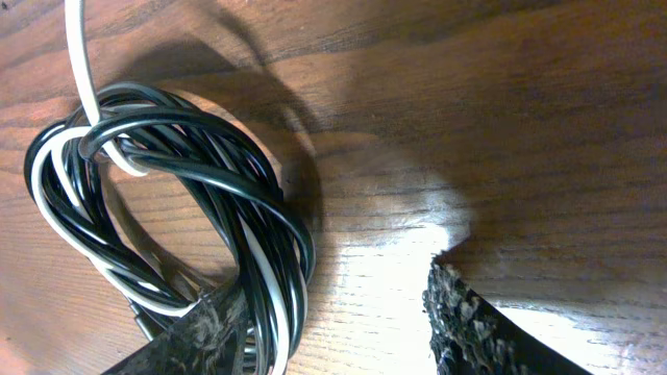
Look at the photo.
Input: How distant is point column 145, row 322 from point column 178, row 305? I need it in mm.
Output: About 34mm
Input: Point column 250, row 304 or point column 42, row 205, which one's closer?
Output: Point column 250, row 304
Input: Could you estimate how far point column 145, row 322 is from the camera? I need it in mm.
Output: About 164mm
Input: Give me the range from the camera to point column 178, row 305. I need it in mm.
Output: About 146mm
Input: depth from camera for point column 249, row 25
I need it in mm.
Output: About 92mm
